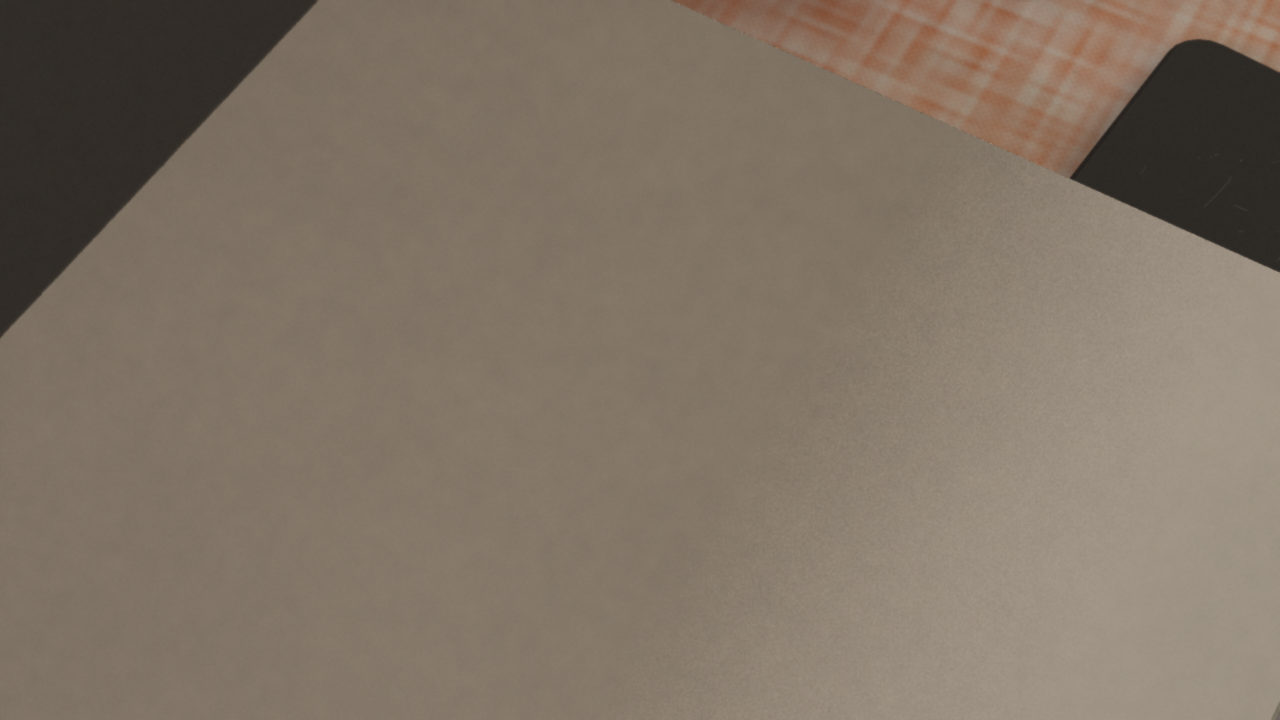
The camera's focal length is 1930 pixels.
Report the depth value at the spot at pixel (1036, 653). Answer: It's about 35 cm away.
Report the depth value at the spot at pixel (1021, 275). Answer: It's about 40 cm away.
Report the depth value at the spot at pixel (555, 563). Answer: It's about 37 cm away.
